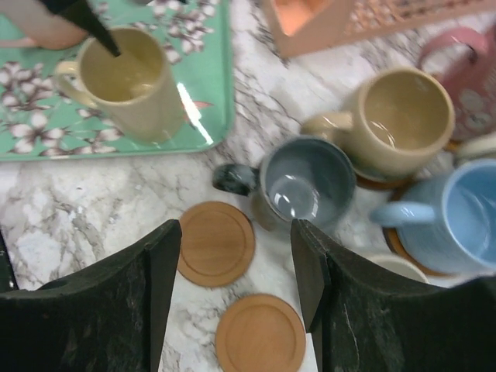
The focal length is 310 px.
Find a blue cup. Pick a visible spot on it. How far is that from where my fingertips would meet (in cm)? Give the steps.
Where the fingertips would meet: at (235, 225), depth ≈ 14.9 cm
Blue cup: at (465, 216), depth ≈ 32.3 cm
Ahead = object depth - fingertip depth = 32.3 - 14.9 = 17.4 cm
Right of the fingertips ≈ 23.8 cm
Down from the fingertips ≈ 1.3 cm
Total distance = √(ahead² + right² + down²) = √(17.4² + 23.8² + 1.3²) = 29.5 cm
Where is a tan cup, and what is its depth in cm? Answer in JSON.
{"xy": [403, 116], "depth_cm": 32.1}
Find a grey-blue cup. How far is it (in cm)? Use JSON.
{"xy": [303, 182], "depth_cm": 33.4}
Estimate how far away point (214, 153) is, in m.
0.355
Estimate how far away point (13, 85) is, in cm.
36.5
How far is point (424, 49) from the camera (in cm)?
28.5
